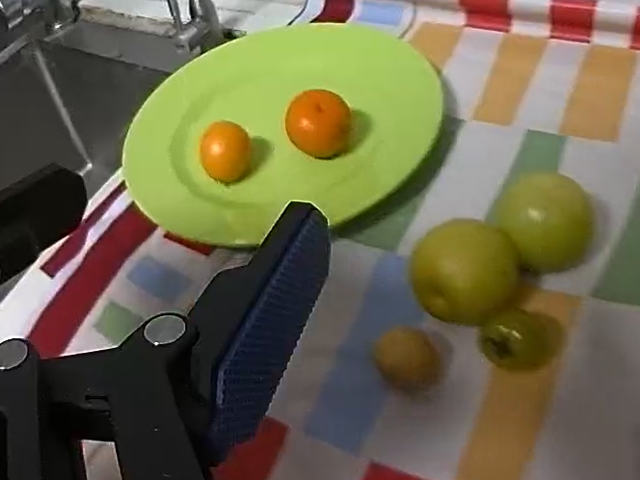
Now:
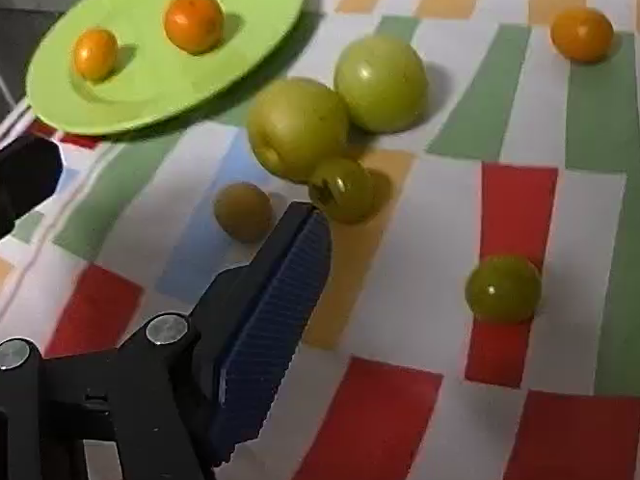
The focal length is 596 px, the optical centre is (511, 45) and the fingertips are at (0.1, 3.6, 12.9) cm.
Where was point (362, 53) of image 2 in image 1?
[534, 194]
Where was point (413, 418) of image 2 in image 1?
out of view
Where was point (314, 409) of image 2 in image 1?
out of view
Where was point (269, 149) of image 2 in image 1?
[437, 296]
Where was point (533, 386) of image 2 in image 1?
out of view
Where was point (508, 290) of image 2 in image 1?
out of view
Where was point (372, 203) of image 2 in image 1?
[543, 352]
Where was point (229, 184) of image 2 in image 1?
[392, 329]
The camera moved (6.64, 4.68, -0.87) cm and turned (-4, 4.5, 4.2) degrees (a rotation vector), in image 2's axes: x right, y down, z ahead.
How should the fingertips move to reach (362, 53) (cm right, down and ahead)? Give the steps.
Same point in image 1: (534, 194)
Lens distortion: small
With the camera's turn undone = (534, 194) rotated by (4, -4.5, -4.2) degrees = (496, 150)
Disparity in x = 496 - 362 = 134 px
Pixels from centre = 496 - 511 = -15 px
Depth = (focal length * move right - pixels from centre * move ahead) / disparity = (596 * 6.64 - (-15) * (-0.87)) / 134 = (3957.44 - 13.05) / 134 = 3944.39 / 134 = 29.4 cm
Right of the camera = (x - centre x) * depth / focal length = (362 - 511) * 29.4 / 596 = -7.3 cm
Down from the camera = (y - centre y) * depth / focal length = (53 - 45) * 29.4 / 596 = 0.4 cm
From the fingertips = (right, down, depth) - fingertips = (-7.3, 0.4, 29.4) - (0.1, 3.6, 12.9) = (-7.4, -3.2, 16.5) cm
Would closing now pinch that exact spot? no
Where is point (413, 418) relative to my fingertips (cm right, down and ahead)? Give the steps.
Same point in image 1: out of view, so can't triangulate
Depth: about 18.0 cm
Right of the camera: about -3.5 cm
Down from the camera: about 13.3 cm
From the fingertips = (right, down, depth) - fingertips = (-3.5, 13.3, 18.0) - (0.1, 3.6, 12.9) = (-3.6, 9.7, 5.1) cm
Would closing now pinch that exact spot? no
